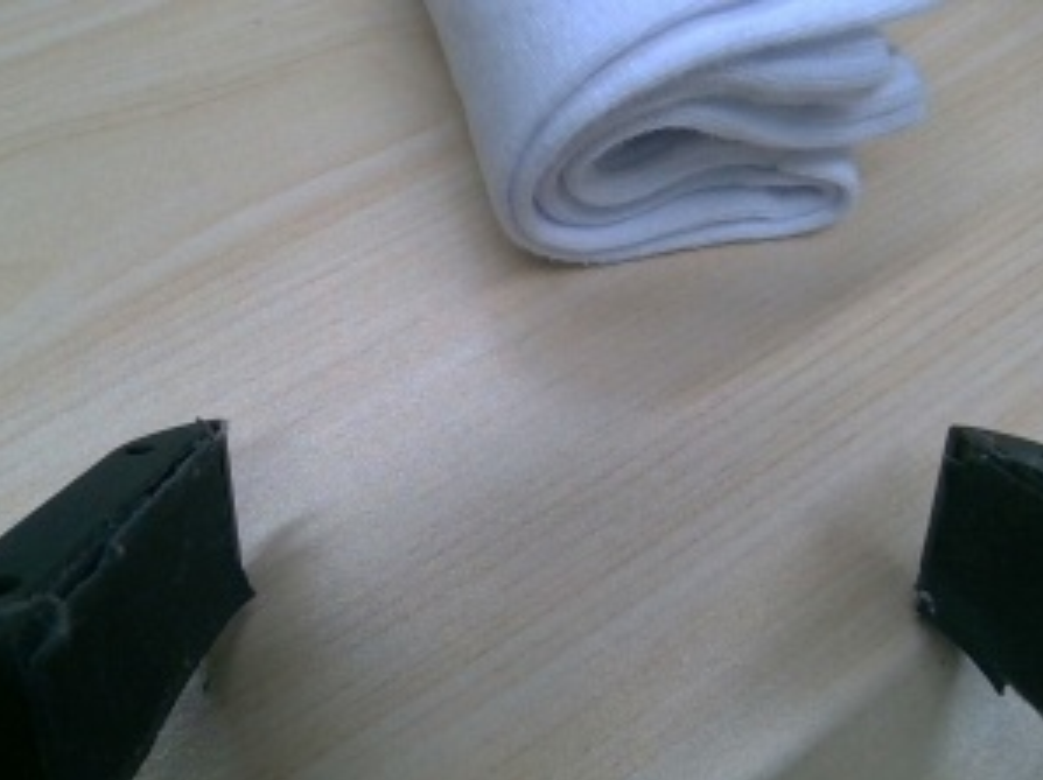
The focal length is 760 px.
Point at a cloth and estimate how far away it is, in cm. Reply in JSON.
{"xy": [680, 120], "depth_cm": 9.8}
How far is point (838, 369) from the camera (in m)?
0.113
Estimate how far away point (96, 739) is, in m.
0.064
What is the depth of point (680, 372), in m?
0.113
